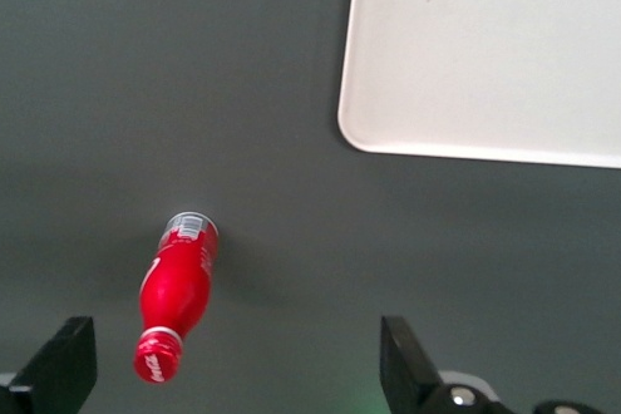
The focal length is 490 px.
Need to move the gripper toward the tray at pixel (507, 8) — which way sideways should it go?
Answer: right
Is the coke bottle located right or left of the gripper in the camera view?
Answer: left
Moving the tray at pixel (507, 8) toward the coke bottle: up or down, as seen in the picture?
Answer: down
